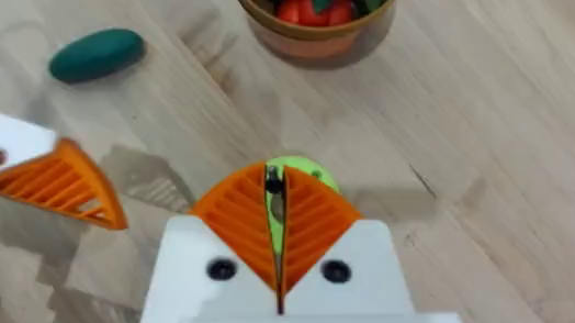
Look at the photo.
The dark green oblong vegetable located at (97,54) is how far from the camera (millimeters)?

351 mm

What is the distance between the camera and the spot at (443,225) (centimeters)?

37.3 cm

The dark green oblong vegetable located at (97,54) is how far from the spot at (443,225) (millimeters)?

349 mm

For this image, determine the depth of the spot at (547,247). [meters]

0.374 m

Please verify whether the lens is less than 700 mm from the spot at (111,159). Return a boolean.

True

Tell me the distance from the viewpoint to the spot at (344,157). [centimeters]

37.6 cm

